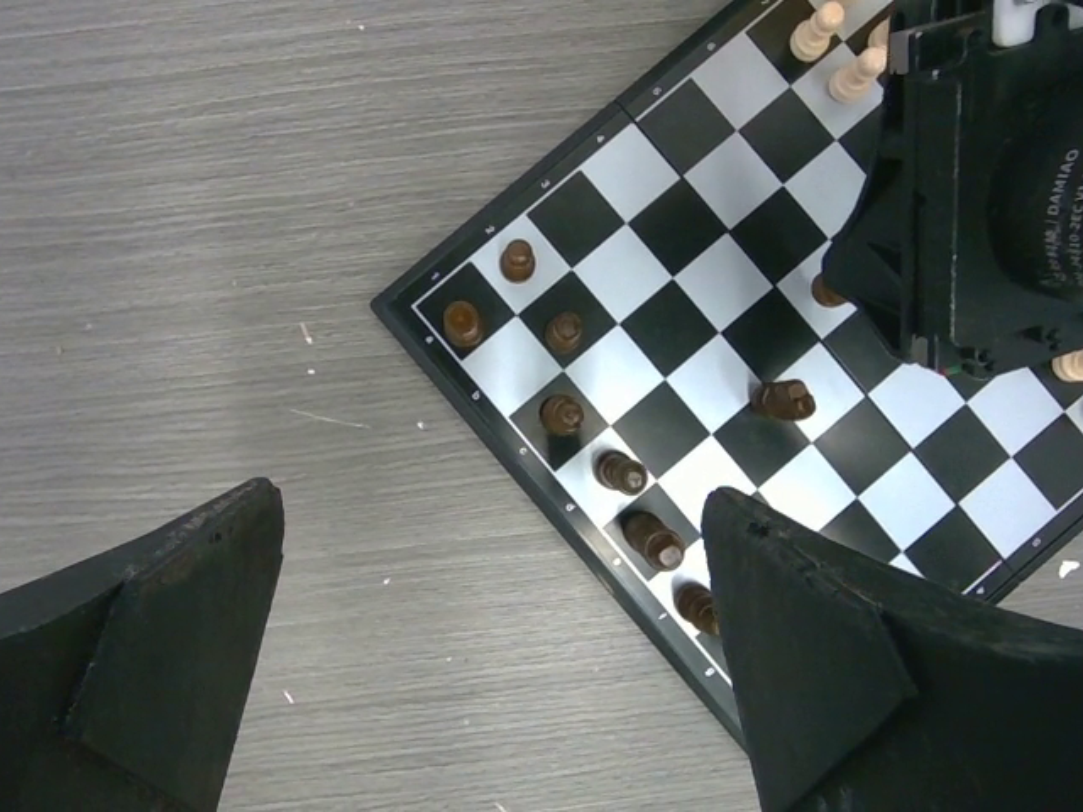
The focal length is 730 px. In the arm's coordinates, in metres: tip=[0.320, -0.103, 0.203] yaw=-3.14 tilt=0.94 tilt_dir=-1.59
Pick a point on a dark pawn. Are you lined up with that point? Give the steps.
Dark pawn: at (784, 401)
Where the gripper would land if lowered straight down: (487, 476)
Offset right in the picture ≈ 0.118 m
Offset up in the picture ≈ 0.031 m
Picture right, in the arm's axes = (cos(yaw), sin(yaw)) = (cos(-3.14), sin(-3.14)) = (-1.000, -0.002)
Picture up, in the arm's axes = (-sin(yaw), cos(yaw)) = (0.002, -1.000)
Move = offset right · picture right + offset up · picture up = 0.118 · (-1.000, -0.002) + 0.031 · (0.002, -1.000) = (-0.118, -0.031) m
Target = tip + move = (0.320, -0.103) + (-0.118, -0.031) = (0.202, -0.134) m
Length of the move = √((-0.118)² + (-0.031)²) = 0.122 m
Lined up (within 0.02 m)? 0.122 ≥ 0.02, so no
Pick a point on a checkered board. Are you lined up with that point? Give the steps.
Checkered board: at (679, 212)
Where the gripper would land if lowered straight down: (487, 476)
Offset right in the picture ≈ 0.084 m
Offset up in the picture ≈ 0.117 m
Picture right, in the arm's axes = (cos(yaw), sin(yaw)) = (cos(-3.14), sin(-3.14)) = (-1.000, -0.002)
Picture up, in the arm's axes = (-sin(yaw), cos(yaw)) = (0.002, -1.000)
Move = offset right · picture right + offset up · picture up = 0.084 · (-1.000, -0.002) + 0.117 · (0.002, -1.000) = (-0.084, -0.117) m
Target = tip + move = (0.320, -0.103) + (-0.084, -0.117) = (0.236, -0.220) m
Length of the move = √((-0.084)² + (-0.117)²) = 0.144 m
Lined up (within 0.02 m)? 0.144 ≥ 0.02, so no
